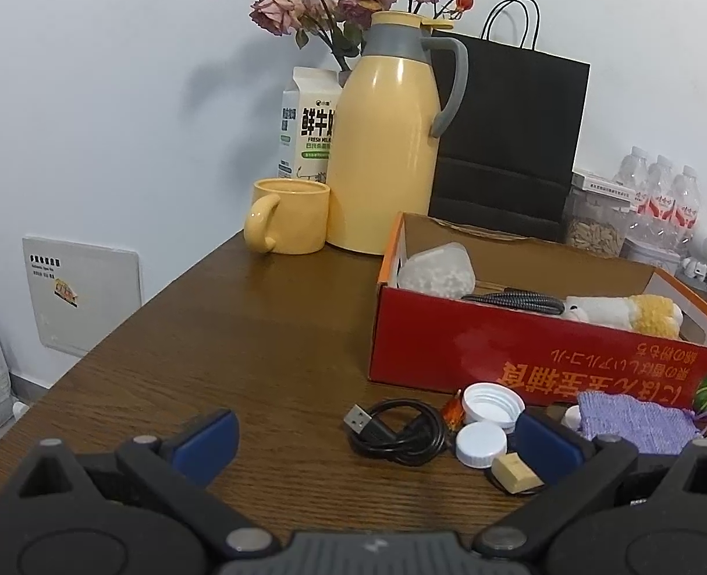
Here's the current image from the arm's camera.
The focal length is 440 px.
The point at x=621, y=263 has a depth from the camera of 446 mm.
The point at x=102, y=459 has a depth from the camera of 85 mm.
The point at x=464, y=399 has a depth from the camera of 257 mm.
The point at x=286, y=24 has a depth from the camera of 489 mm.
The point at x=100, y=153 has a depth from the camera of 822 mm.
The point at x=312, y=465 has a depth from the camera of 216 mm.
